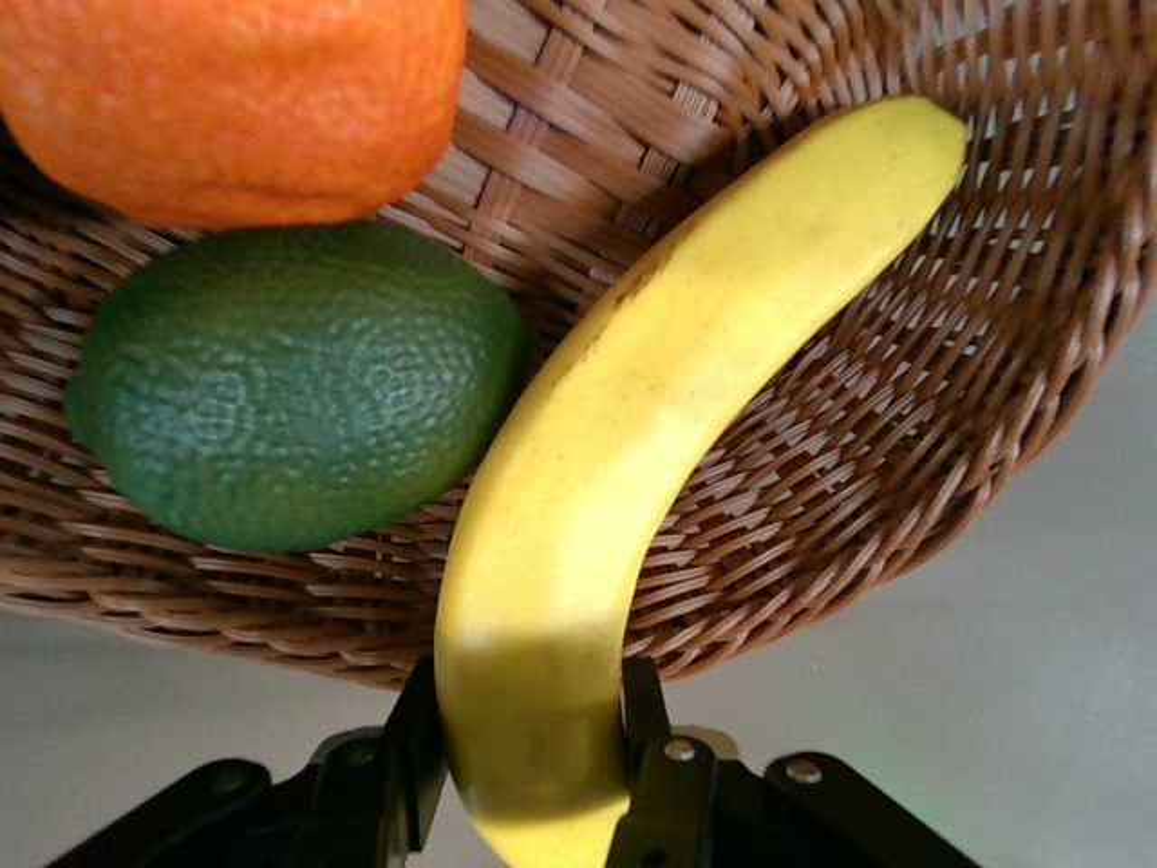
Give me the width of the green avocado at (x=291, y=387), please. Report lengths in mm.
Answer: approximately 59 millimeters
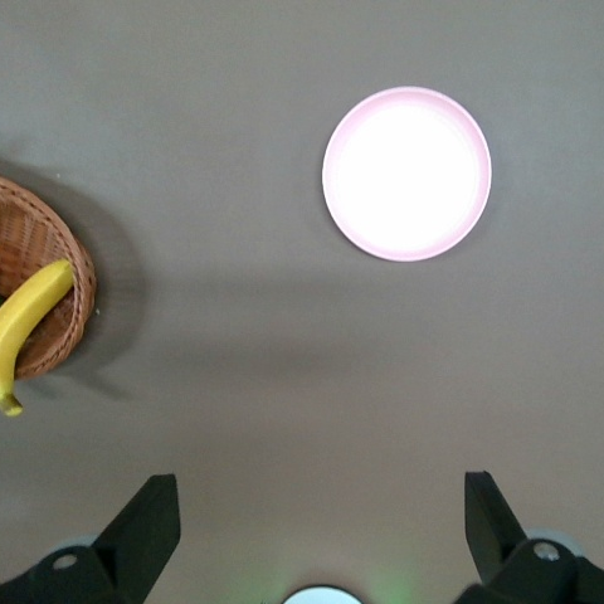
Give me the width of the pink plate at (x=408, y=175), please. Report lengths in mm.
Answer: approximately 196 millimeters
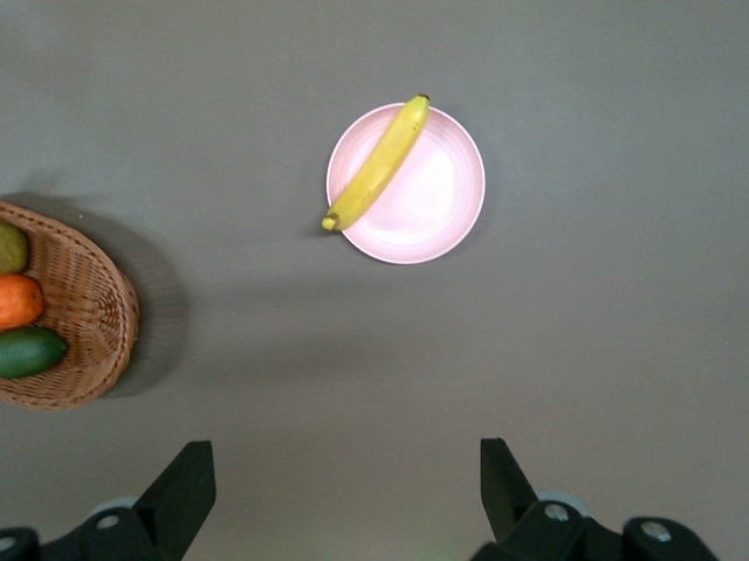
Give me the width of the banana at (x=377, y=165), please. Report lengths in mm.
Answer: approximately 37 millimeters
